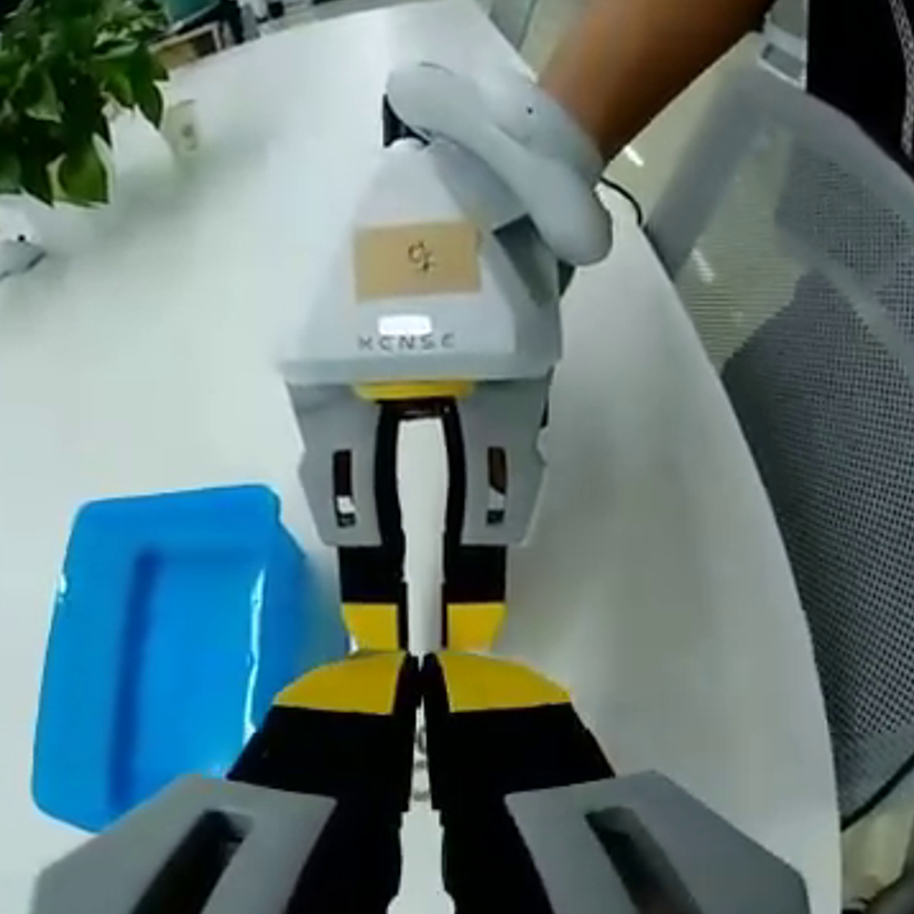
Query: So how long's the tan sticker (centimetres)? Reply in plain English.
Result: Taking its longest dimension, the tan sticker measures about 2.4 centimetres.
Query: Please tell me the depth of the blue container as seen from the camera. Give it in centimetres. Reply in plain English.
Result: The blue container is at a depth of 25.8 centimetres.
Query: Checking: how far is the tan sticker from my camera right now (centimetres)? Reply in plain English.
Result: From the look of it, the tan sticker is 10.4 centimetres from the camera.
